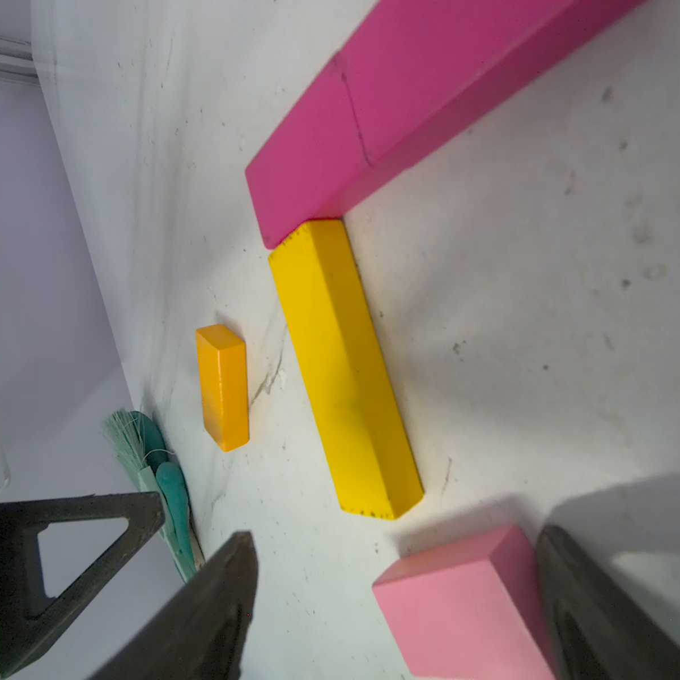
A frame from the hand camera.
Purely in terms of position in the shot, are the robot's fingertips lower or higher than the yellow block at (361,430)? In the shot, the robot's fingertips appear lower than the yellow block at (361,430).
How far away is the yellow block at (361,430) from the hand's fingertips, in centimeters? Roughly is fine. I estimate 4 centimeters.
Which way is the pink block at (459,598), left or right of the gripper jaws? right
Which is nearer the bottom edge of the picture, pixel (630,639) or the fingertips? Pixel (630,639) is closer to the bottom edge than the fingertips.
